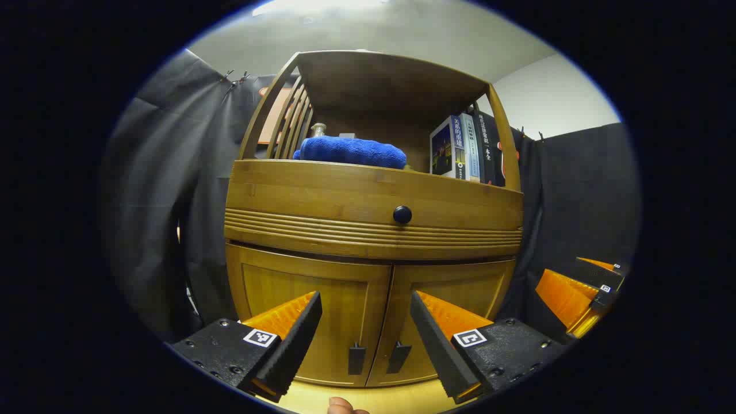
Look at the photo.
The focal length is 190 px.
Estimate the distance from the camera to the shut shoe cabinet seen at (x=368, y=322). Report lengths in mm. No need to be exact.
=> 250
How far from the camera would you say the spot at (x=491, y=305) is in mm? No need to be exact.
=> 268
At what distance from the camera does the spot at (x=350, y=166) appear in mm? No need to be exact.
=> 248
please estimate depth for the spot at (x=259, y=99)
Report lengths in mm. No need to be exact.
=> 525
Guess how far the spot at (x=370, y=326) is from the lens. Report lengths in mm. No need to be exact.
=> 250
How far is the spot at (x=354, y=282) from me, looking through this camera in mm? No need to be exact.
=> 247
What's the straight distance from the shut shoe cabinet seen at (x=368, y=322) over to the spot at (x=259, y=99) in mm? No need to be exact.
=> 898
